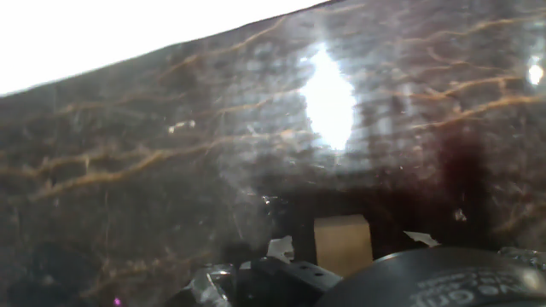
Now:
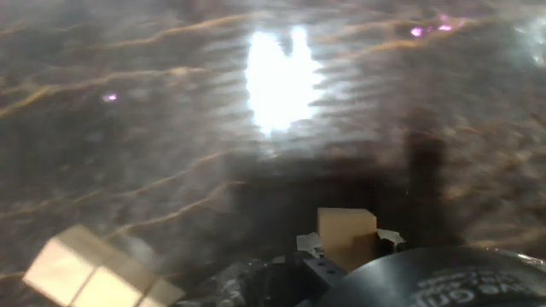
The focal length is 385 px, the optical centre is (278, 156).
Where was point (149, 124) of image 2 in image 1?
[260, 186]
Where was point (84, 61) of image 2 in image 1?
[198, 125]
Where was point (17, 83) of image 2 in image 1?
[134, 147]
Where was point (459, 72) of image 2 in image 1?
out of view
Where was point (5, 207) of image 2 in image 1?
[118, 267]
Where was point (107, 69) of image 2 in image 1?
[220, 132]
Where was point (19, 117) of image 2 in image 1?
[134, 179]
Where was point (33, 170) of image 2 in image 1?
[147, 231]
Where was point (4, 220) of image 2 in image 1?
[116, 280]
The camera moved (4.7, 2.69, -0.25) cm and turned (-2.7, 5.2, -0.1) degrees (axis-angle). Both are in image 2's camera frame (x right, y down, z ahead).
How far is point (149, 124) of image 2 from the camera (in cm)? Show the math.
Same point in image 1: (260, 186)
Lens distortion: small
Without the rotation = (260, 186) rotated by (2.7, -5.2, 0.1) degrees = (225, 168)
Parallax in x = 225 - 149 = 76 px
Pixels from centre = 225 - 278 = -53 px
Depth = (focal length · move right - pixels from centre · move ahead) / parallax = (385 · 4.7 - (-53) · (-0.25)) / 76 = (1809.5 - 13.25) / 76 = 1796.25 / 76 = 23.6 cm
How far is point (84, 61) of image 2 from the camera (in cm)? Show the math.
Same point in image 1: (198, 125)
Lens distortion: small
Without the rotation = (198, 125) rotated by (2.7, -5.2, 0.1) degrees = (160, 106)
Parallax in x = 160 - 84 = 76 px
Pixels from centre = 160 - 278 = -118 px
Depth = (focal length · move right - pixels from centre · move ahead) / parallax = (385 · 4.7 - (-118) · (-0.25)) / 76 = (1809.5 - 29.5) / 76 = 1780 / 76 = 23.4 cm
